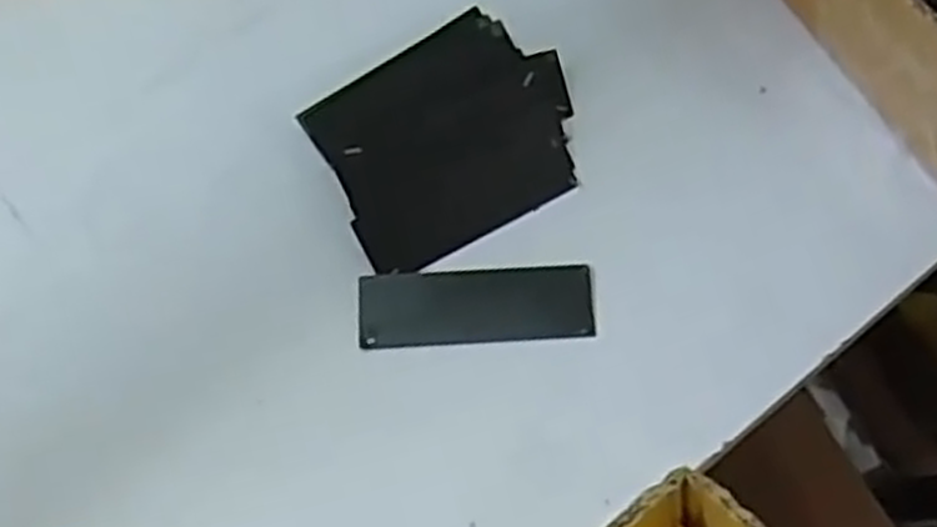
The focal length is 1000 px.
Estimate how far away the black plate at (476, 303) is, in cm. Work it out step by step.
Endpoints: (358, 313), (592, 300)
Physical size ≈ 9.4 cm
Size in pixels = sqrt((592 - 358)^2 + (313 - 300)^2) = 234 px
Depth = focal length * physical size / size in pixels = 1000 * 9.4 / 234 = 40.2 cm
